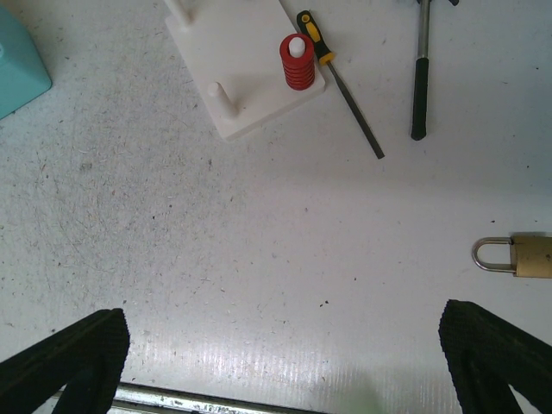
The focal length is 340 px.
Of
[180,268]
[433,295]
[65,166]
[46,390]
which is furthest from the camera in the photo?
[65,166]

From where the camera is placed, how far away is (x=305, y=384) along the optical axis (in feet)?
1.035

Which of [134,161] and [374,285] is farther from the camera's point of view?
[134,161]

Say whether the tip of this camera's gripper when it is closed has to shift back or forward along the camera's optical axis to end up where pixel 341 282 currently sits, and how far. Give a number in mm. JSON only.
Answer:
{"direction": "forward", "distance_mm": 227}

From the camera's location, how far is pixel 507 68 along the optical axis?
32.8cm

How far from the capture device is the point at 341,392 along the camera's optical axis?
0.310 meters

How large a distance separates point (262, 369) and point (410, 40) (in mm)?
364

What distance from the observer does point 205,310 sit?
33.7 centimetres

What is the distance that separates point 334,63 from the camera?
352mm

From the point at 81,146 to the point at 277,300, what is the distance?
10.94 inches

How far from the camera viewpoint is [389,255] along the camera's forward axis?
32.0cm

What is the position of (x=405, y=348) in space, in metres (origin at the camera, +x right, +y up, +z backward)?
(0.122, -0.132, -0.308)

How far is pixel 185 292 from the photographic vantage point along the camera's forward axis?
1.122 ft

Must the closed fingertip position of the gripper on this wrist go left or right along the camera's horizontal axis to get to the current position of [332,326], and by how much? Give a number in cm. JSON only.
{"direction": "right", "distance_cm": 5.5}

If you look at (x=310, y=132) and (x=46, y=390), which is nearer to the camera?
(x=46, y=390)

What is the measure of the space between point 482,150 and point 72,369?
361 mm

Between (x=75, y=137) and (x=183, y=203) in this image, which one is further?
(x=75, y=137)

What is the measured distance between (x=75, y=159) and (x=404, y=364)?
40.3cm

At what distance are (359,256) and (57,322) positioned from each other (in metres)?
0.326

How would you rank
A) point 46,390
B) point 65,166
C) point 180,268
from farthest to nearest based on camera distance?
point 65,166
point 180,268
point 46,390

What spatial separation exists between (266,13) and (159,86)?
142mm

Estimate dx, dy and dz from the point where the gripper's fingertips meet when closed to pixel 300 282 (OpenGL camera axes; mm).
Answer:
(26, -42, -232)

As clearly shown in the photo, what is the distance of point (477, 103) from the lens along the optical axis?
327 millimetres

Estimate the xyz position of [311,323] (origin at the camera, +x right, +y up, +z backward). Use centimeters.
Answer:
(3.7, -11.3, -32.2)

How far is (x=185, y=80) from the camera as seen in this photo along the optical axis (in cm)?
37.1

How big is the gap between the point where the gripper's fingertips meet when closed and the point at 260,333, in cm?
24.9

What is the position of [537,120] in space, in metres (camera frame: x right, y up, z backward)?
(0.253, 0.082, -0.318)
